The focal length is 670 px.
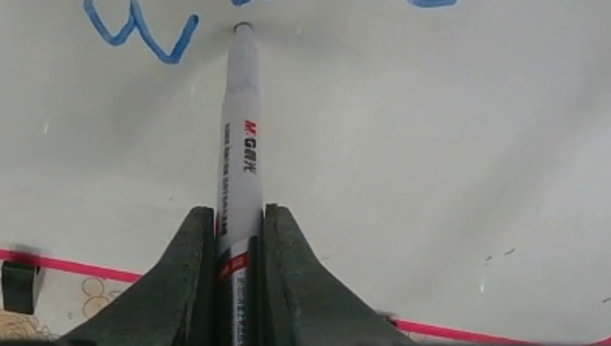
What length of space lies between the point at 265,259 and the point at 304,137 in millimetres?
104

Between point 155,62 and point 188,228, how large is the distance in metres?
0.082

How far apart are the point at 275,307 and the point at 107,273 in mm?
204

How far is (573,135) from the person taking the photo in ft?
0.698

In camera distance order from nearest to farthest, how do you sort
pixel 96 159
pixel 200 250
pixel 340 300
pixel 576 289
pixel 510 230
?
1. pixel 340 300
2. pixel 200 250
3. pixel 96 159
4. pixel 510 230
5. pixel 576 289

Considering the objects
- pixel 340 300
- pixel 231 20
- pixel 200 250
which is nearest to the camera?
pixel 340 300

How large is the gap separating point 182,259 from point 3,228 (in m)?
0.178

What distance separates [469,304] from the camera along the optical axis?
0.286 meters

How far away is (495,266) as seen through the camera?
26.5 cm

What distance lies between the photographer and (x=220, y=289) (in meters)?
0.116

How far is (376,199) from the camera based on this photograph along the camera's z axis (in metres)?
0.239

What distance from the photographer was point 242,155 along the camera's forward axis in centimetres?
14.2

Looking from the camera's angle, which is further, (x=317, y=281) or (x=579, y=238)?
(x=579, y=238)

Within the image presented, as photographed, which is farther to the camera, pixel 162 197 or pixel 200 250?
pixel 162 197

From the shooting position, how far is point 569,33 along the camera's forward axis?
0.606 feet

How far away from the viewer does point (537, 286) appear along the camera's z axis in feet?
0.897

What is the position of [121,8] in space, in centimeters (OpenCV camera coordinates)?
(-5.1, -4.6, 18.1)

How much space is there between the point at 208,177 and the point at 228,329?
0.130 m

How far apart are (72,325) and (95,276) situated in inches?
0.96

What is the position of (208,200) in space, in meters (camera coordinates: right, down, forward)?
(-0.036, 0.010, 0.243)

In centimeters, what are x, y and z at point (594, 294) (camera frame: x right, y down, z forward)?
(11.3, 4.7, 27.7)

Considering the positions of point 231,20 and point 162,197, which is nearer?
point 231,20

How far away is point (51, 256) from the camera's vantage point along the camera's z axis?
0.272 metres
